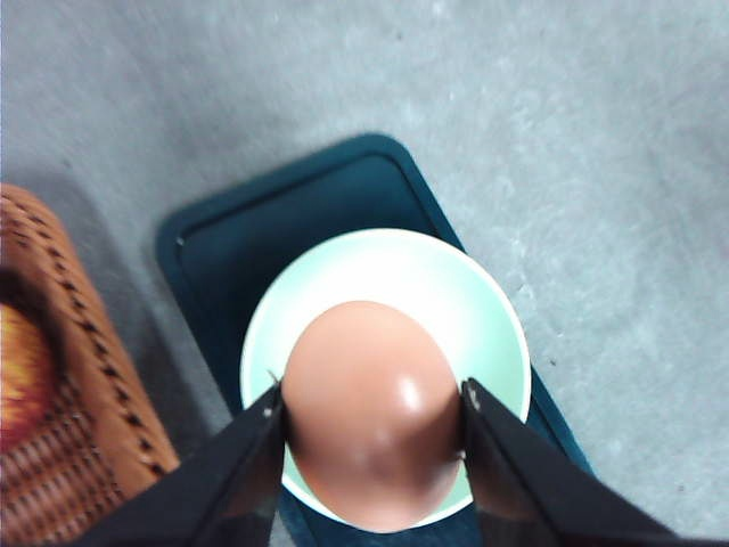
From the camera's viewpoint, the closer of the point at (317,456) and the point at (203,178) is the point at (317,456).
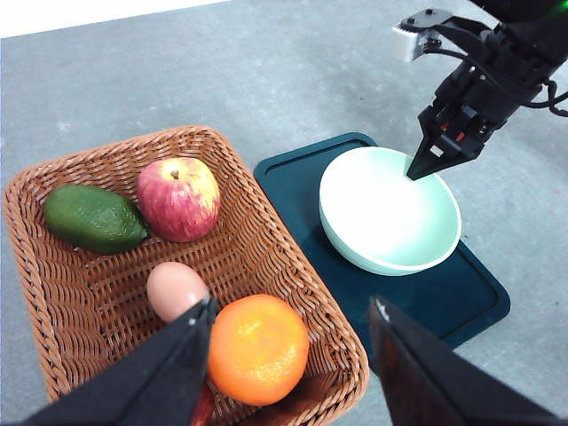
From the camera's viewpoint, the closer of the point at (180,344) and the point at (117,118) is the point at (180,344).
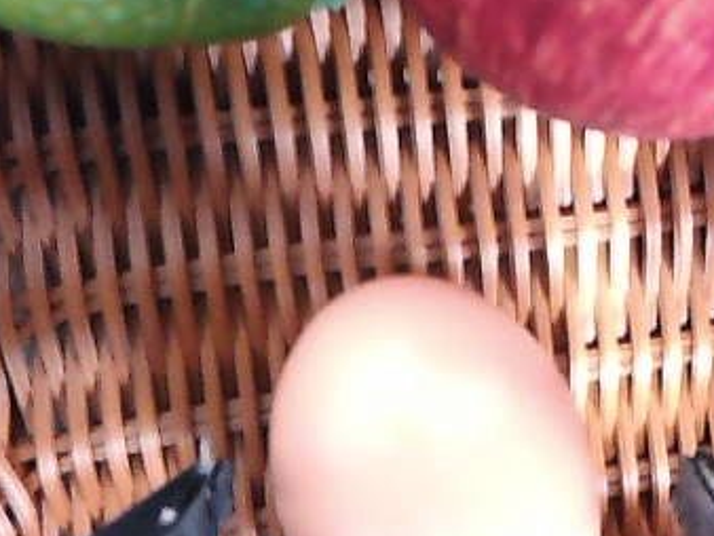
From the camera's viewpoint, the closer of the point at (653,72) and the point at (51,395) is the point at (653,72).
